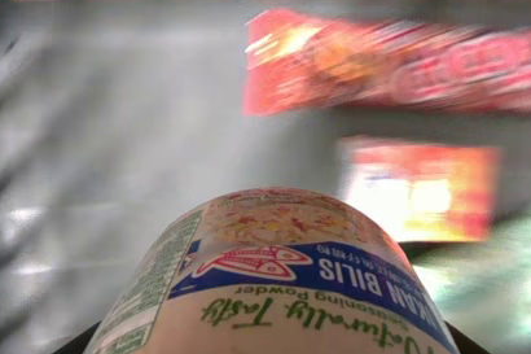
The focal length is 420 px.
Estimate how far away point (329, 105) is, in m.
0.228
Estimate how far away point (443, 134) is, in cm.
24.8
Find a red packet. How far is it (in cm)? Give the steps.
Position in the image: (324, 62)
Edge pixels: (406, 21), (406, 106)
Apparent span = 106 - 21 = 85 px
True span ≈ 4.5 cm
Depth = focal length × true span / apparent span = 420 × 4.5 / 85 = 22.2 cm
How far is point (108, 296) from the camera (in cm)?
22.6
